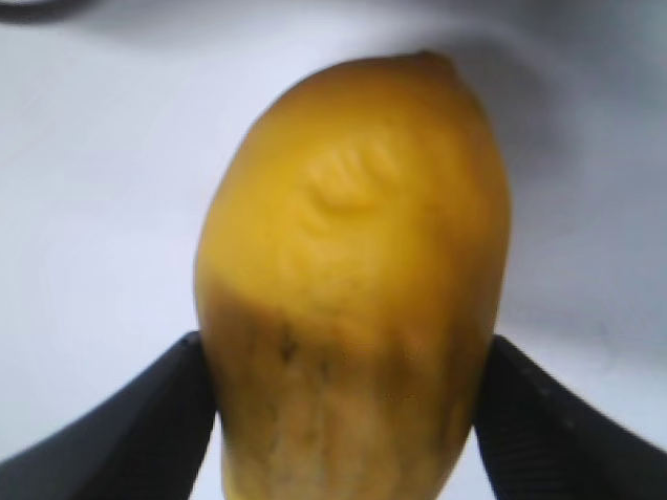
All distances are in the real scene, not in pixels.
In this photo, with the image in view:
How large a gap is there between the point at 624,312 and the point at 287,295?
15.1cm

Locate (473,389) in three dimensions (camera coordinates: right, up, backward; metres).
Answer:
(0.027, -0.027, -0.101)

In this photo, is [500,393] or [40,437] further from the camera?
[40,437]

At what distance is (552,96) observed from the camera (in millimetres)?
164

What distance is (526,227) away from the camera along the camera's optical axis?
181 millimetres

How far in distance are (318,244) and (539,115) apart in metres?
0.119

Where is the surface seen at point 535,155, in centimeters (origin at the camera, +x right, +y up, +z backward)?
(6.7, 3.1, -17.2)

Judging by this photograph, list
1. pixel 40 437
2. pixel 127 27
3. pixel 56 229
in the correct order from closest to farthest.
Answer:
pixel 127 27, pixel 56 229, pixel 40 437

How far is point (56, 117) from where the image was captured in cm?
20.4

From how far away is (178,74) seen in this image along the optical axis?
18.8 cm

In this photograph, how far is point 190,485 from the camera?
0.106 m

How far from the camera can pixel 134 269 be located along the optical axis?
0.223 meters

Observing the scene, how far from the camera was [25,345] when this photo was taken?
251mm

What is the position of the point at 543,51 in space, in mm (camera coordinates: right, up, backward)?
(66, 62, -160)

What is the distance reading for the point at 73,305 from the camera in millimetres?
237

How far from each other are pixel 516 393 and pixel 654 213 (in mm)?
111

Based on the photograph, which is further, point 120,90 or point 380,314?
point 120,90

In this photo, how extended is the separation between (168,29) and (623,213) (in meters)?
0.169

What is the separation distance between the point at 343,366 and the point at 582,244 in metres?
0.128

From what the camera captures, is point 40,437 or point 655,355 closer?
point 655,355

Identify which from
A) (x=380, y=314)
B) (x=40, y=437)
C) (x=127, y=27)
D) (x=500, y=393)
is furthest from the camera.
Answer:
(x=40, y=437)

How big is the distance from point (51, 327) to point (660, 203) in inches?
10.01

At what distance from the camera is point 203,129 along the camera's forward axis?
19.3 centimetres
